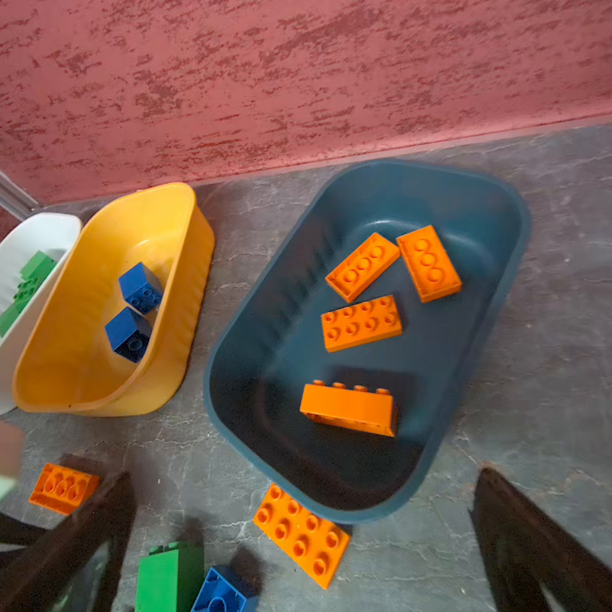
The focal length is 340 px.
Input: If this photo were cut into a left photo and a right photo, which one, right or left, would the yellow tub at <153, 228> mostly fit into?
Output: left
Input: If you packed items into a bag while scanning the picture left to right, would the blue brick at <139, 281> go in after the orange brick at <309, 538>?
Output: no
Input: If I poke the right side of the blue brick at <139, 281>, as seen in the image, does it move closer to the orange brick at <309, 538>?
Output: no
